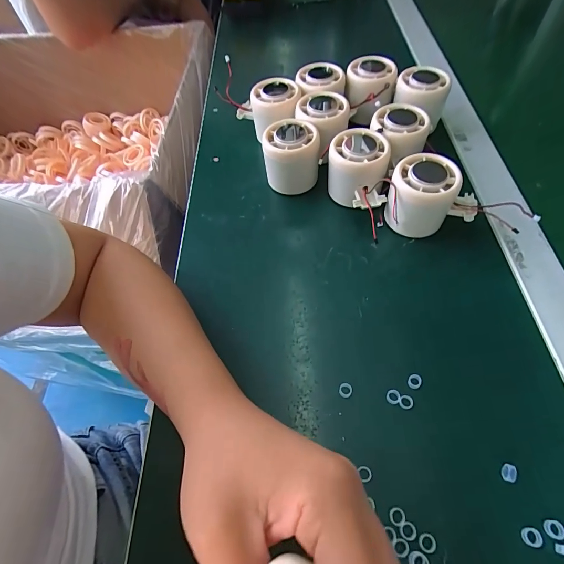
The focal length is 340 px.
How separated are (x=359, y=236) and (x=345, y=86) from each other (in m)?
0.180

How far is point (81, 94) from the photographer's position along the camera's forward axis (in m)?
0.742

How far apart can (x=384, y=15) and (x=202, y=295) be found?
2.329ft

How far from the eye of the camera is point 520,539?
20.1 cm

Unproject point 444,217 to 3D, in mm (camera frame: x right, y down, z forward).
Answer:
(147, -58, 312)

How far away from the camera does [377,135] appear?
31.9cm

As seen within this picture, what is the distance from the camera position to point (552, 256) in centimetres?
30.4

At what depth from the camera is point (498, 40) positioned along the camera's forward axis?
1.229 meters

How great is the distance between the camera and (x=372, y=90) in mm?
383

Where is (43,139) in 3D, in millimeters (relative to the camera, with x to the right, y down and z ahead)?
(-557, -333, 804)

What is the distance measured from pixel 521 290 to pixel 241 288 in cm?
23.9

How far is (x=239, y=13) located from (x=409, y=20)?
45.6cm

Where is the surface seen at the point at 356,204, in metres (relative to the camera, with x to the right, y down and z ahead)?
(0.068, -0.071, 0.314)

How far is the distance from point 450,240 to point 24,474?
346 millimetres

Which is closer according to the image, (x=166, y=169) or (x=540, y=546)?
(x=540, y=546)

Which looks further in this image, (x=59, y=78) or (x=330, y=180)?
(x=59, y=78)

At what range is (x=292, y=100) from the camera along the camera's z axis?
1.183 feet

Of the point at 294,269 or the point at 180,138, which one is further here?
the point at 180,138

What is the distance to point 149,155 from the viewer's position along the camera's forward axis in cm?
71.5

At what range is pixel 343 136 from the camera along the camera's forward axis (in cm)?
31.9

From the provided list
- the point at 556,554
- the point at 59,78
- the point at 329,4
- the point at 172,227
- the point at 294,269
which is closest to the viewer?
the point at 556,554

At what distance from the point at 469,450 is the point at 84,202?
0.462 meters

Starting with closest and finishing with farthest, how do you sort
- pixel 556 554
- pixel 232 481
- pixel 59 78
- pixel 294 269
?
pixel 232 481
pixel 556 554
pixel 294 269
pixel 59 78
